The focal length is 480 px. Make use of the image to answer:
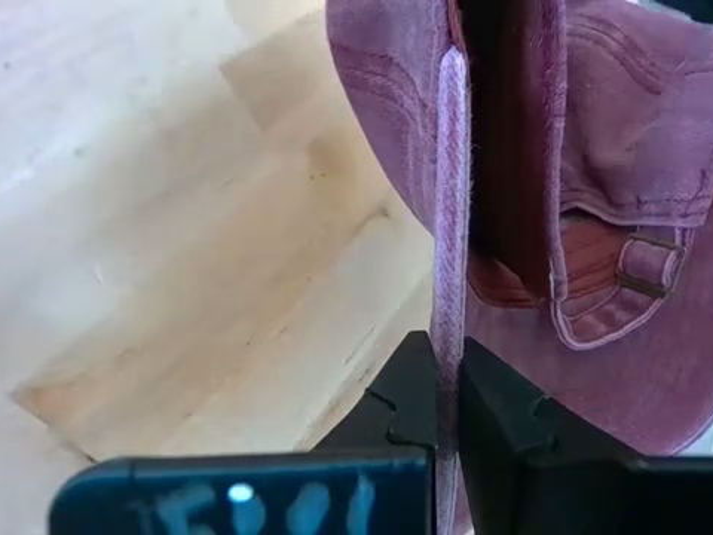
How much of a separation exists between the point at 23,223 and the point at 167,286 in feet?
0.146

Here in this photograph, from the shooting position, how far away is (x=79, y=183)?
0.524ft

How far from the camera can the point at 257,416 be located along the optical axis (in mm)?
193

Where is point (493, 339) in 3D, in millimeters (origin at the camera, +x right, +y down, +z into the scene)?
(45, 24, 155)

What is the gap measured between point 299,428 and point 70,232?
11.2 cm

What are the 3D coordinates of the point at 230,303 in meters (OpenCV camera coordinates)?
(-0.047, 0.014, 0.188)

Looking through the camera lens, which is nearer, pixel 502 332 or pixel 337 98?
pixel 502 332

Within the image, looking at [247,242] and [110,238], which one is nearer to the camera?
[110,238]

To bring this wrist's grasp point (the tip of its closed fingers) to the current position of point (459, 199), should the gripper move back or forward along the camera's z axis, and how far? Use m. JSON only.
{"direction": "back", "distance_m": 0.027}

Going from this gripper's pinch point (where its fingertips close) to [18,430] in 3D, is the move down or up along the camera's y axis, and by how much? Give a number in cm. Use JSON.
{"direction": "down", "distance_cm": 2.7}

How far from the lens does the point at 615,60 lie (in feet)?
0.492

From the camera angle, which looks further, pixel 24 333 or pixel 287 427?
pixel 287 427

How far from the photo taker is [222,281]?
0.187m

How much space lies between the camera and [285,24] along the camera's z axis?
210mm

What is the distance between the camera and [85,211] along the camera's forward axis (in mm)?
160

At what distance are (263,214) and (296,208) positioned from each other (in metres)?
0.016

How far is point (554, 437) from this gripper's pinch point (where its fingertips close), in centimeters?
4.8

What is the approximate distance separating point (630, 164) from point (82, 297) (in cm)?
18.2

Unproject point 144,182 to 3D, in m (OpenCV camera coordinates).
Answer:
(-0.072, -0.029, 0.172)

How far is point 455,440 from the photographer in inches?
3.50

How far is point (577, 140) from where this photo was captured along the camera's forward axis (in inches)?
6.29

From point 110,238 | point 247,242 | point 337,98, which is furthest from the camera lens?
point 337,98

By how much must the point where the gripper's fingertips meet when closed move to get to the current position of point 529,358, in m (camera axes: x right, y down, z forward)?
(0.038, 0.011, 0.050)

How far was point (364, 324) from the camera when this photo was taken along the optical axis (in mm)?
229

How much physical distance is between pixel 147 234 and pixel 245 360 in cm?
5.9

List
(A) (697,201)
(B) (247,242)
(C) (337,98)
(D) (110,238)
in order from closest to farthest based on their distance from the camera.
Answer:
(A) (697,201)
(D) (110,238)
(B) (247,242)
(C) (337,98)

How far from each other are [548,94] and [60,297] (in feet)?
0.490
